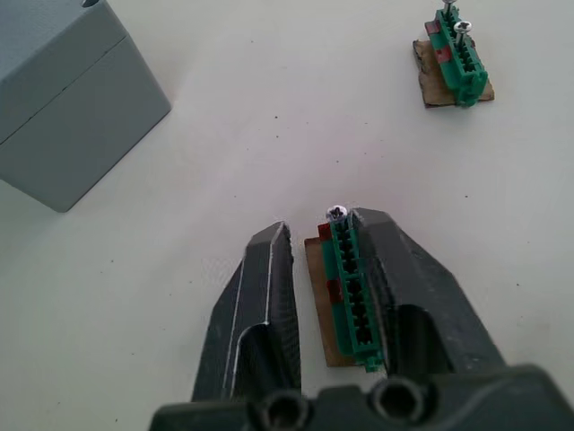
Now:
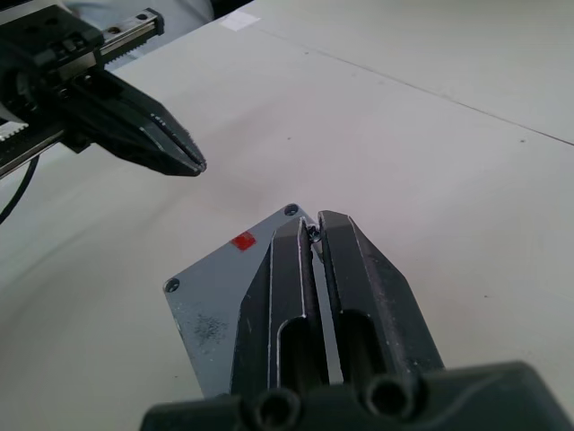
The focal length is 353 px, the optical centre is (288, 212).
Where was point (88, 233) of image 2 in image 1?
out of view
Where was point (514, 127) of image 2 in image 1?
out of view
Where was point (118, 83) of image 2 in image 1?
out of view
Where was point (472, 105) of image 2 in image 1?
out of view
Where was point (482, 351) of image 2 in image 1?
[267, 38]
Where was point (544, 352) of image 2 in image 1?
[319, 26]
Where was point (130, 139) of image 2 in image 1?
out of view
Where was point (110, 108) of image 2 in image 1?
out of view
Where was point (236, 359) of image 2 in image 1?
on the gripper
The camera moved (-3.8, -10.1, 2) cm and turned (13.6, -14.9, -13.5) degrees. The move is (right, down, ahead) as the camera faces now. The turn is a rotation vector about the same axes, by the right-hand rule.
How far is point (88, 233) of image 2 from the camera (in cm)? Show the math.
Same point in image 1: out of view, so can't triangulate
Estimated depth ≈ 25.6 cm
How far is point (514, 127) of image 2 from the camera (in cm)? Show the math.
Same point in image 1: out of view, so can't triangulate
Estimated depth ≈ 26.2 cm
